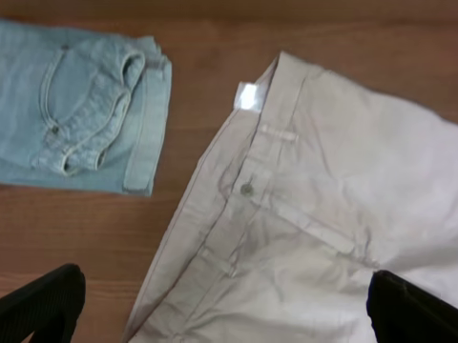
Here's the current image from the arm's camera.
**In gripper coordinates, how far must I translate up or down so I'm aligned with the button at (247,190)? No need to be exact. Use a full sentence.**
For the arm to point straight at the button at (247,190), its up/down shift in the gripper frame is 14 cm down.

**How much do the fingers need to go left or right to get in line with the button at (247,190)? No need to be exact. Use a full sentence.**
In the left-right direction, the button at (247,190) is displaced from the claw by 3 cm to the right.

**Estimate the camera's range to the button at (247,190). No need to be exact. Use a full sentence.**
The button at (247,190) is at a depth of 42 cm.

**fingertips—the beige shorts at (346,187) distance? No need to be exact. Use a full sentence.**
From the end effector fingertips to the beige shorts it is 36 cm.

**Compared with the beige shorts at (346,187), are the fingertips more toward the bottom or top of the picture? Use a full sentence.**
The fingertips are closer to the bottom edge than the beige shorts at (346,187).

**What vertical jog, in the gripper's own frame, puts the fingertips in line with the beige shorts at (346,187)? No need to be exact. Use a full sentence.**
The up/down move of the end effector in its own frame that lines it up with the beige shorts at (346,187) is 13 cm down.

